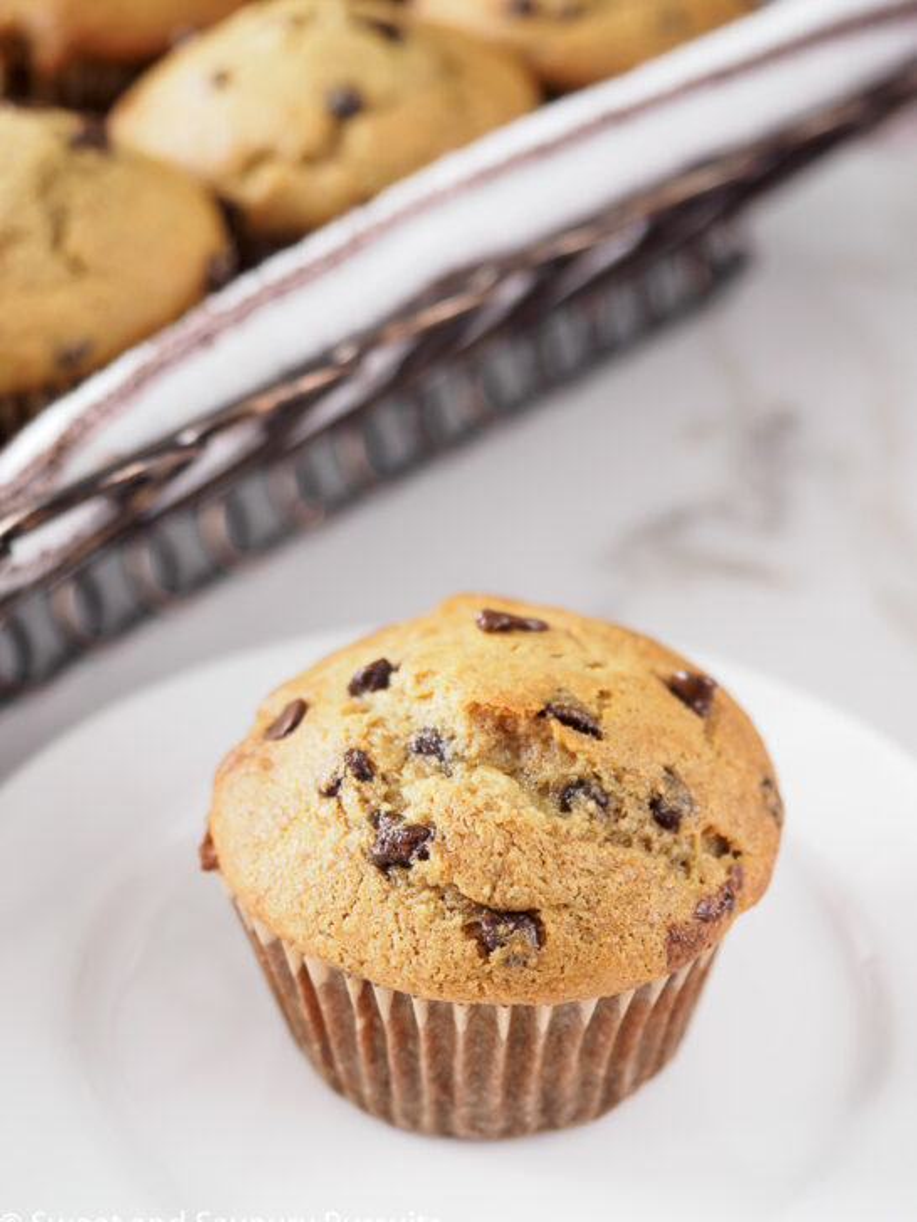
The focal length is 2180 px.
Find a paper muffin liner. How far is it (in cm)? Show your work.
Position in the image: (476, 1046)
Edge pixels: (291, 1029), (667, 1060)
Apparent span = √((667 − 291)² + (1060 − 1029)²) = 377 px
Actual span ≈ 5.1 cm
Distance = focal length × actual span / apparent span = 2180 × 5.1 / 377 = 29.5 cm
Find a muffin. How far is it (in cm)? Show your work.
Position in the image: (492, 863)
Edge pixels: (271, 979), (749, 722)
Apparent span = √((749 − 271)² + (979 − 722)²) = 543 px
Actual span ≈ 7.2 cm
Distance = focal length × actual span / apparent span = 2180 × 7.2 / 543 = 28.9 cm
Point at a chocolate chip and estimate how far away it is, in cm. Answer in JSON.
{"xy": [508, 623], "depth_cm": 30.4}
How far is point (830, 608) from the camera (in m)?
0.400
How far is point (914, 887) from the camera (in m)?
0.316
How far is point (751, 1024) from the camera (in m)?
0.310
